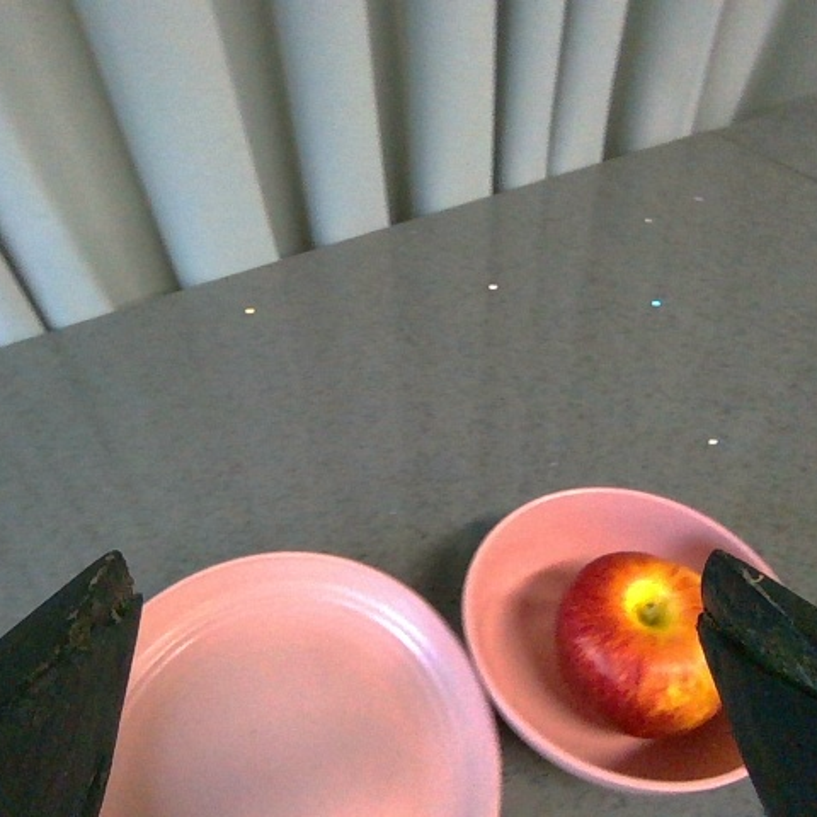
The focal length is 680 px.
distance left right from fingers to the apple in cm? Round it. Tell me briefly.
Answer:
Around 10 cm right.
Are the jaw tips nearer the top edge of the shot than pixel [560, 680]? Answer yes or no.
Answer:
Yes.
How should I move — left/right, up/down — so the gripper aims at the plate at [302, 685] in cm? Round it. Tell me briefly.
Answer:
3 cm left and 20 cm down.
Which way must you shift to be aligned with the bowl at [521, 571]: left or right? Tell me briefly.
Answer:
Hmm, right.
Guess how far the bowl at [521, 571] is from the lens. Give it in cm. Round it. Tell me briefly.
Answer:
The camera is 33 cm from the bowl at [521, 571].
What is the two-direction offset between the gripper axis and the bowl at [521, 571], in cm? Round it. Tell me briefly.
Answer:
Move 8 cm right and 16 cm down.
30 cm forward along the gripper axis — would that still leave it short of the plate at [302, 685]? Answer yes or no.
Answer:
no
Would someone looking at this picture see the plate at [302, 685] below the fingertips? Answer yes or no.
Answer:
Yes.
